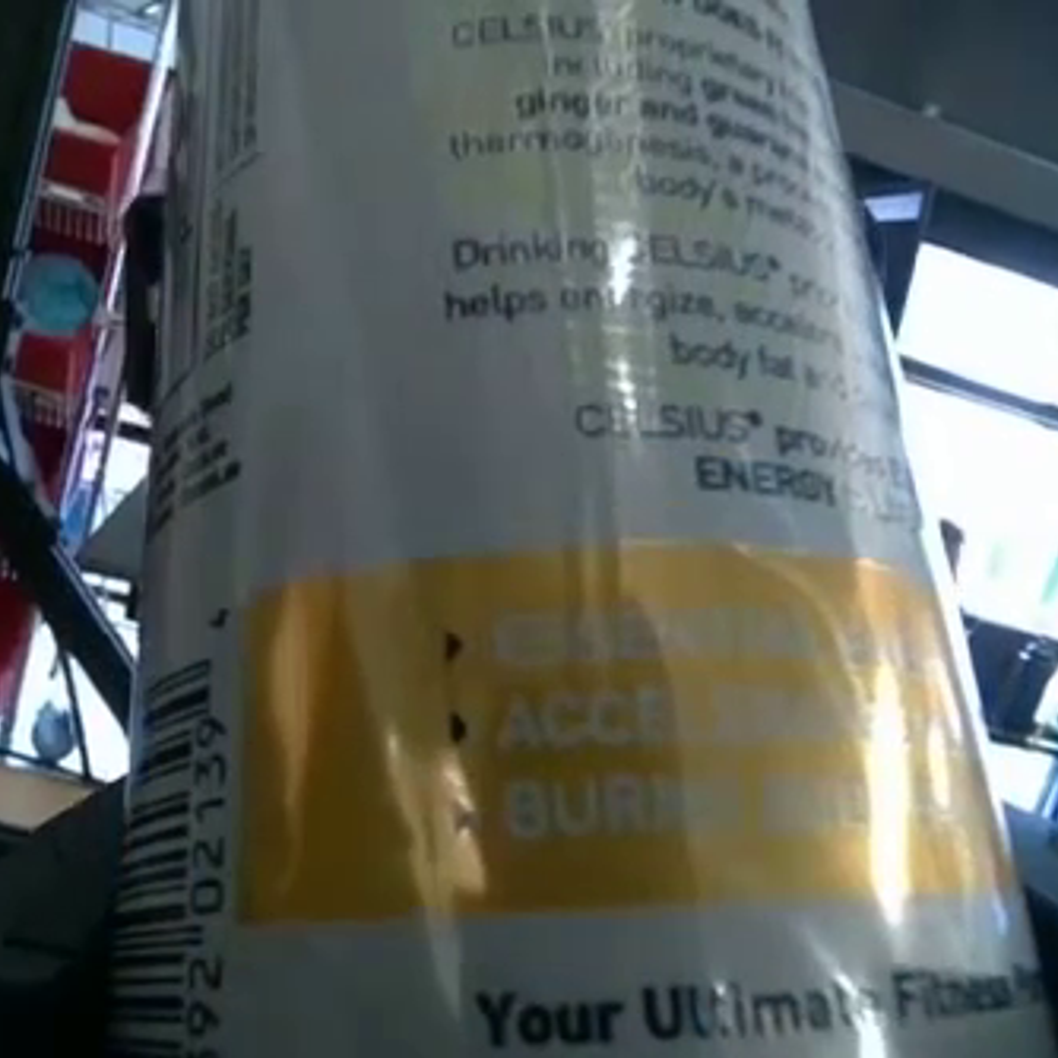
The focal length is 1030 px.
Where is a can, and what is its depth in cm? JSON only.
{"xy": [568, 875], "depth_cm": 5.2}
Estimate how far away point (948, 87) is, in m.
2.848
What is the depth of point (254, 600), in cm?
6.1
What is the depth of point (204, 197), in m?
0.073
